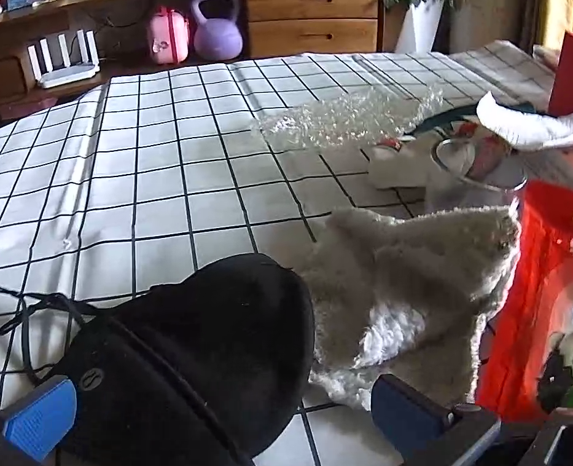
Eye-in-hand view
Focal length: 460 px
How far is the black pouch near <193, 371> from where the picture was taken, in inches? Leave out the unit.
7.2

How far is the rumpled grey fleece cloth near <408, 290> from where the picture was taken, in inches? Leave out the unit.
9.0

How far is the point at <102, 138> from where the picture was taken, in inches? Leave out the unit.
16.6

